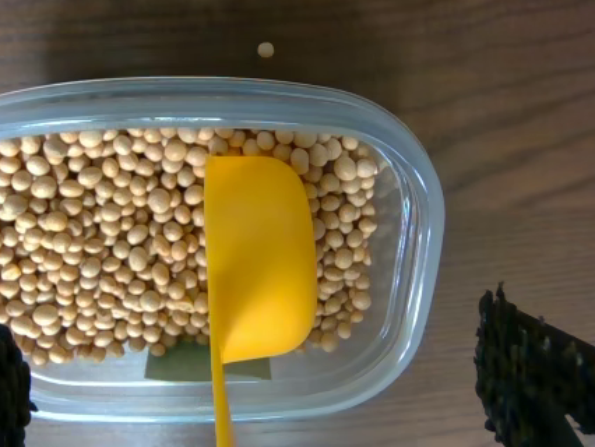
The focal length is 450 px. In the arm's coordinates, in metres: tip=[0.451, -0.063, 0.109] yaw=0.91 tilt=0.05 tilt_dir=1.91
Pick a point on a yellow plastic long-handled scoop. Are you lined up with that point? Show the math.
Yellow plastic long-handled scoop: at (260, 259)
Going straight down, the gripper lands at: (231, 264)
Gap right in the image: about 0.009 m
Gap up in the image: about 0.000 m
Image right, in the arm's axes = (cos(yaw), sin(yaw)) = (cos(0.91), sin(0.91)) = (0.614, 0.790)
Image up, in the arm's axes = (-sin(yaw), cos(yaw)) = (-0.790, 0.614)
Move = gap right * image right + gap up * image up = 0.009 * (0.614, 0.790) + 0.000 * (-0.790, 0.614) = (0.006, 0.007) m
Target = tip + move = (0.451, -0.063) + (0.006, 0.007) = (0.457, -0.056) m
Distance to move = sqrt(0.006^2 + 0.007^2) = 0.009 m
Lined up (within 0.02 m)? 0.009 < 0.02, so yes
